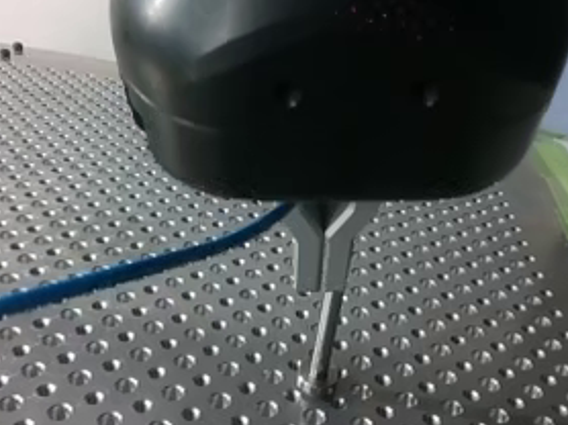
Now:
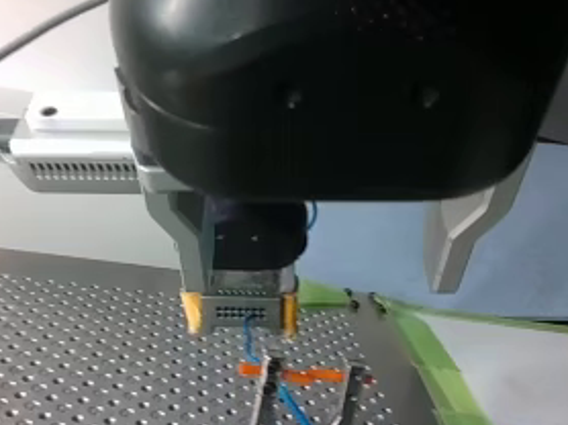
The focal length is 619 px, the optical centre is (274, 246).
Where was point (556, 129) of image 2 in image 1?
out of view
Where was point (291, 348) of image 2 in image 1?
hidden
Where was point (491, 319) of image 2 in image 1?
out of view
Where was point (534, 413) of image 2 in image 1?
out of view
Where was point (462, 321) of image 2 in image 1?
out of view
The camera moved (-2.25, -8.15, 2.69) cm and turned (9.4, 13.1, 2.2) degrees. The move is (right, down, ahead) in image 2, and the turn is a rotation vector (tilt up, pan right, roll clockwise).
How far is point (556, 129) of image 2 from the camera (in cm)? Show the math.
Same point in image 1: out of view, so can't triangulate
Estimated depth ~ 111.6 cm
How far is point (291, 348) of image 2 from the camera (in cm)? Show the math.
Same point in image 1: hidden, so can't triangulate
Estimated depth ~ 53.9 cm
